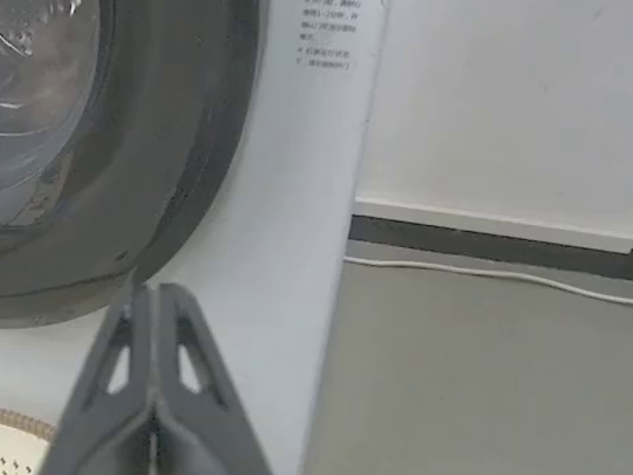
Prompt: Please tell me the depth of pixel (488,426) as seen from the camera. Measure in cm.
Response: 80.8 cm

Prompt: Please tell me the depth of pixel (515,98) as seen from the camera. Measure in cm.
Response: 95.9 cm

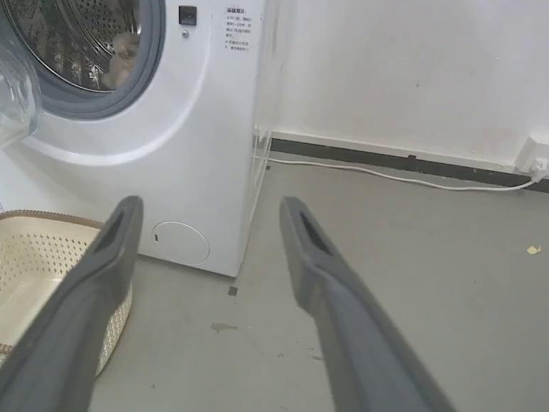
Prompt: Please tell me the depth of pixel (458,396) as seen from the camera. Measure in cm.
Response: 61.0 cm

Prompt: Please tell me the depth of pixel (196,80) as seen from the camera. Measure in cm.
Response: 45.5 cm

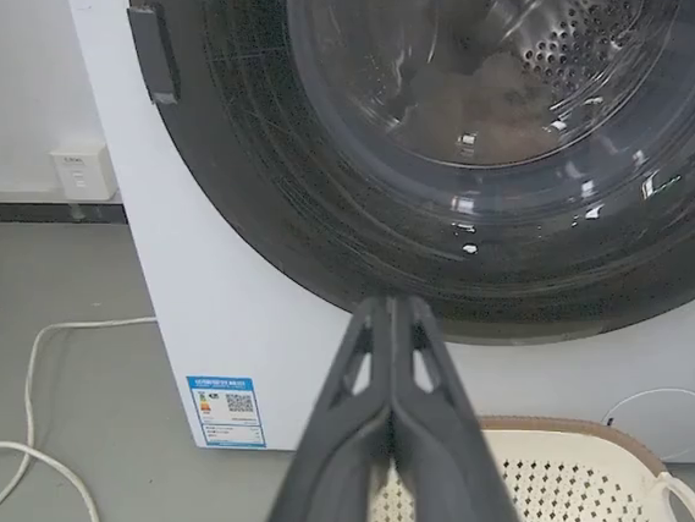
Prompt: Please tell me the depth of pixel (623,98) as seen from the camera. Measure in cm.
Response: 44.5 cm

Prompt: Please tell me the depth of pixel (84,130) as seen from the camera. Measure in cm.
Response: 113.4 cm

